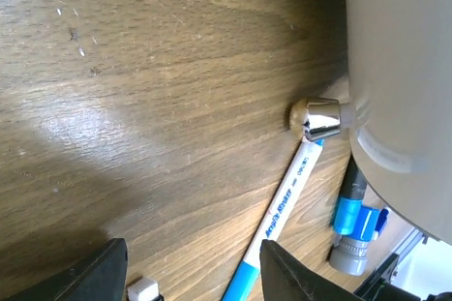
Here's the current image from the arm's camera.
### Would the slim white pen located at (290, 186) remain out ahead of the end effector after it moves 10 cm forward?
Nope

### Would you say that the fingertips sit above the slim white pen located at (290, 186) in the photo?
Nope.

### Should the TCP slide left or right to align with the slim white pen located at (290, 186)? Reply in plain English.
Right, no doubt.

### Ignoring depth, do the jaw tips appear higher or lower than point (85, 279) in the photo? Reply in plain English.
In the photo, the jaw tips appear higher than point (85, 279).

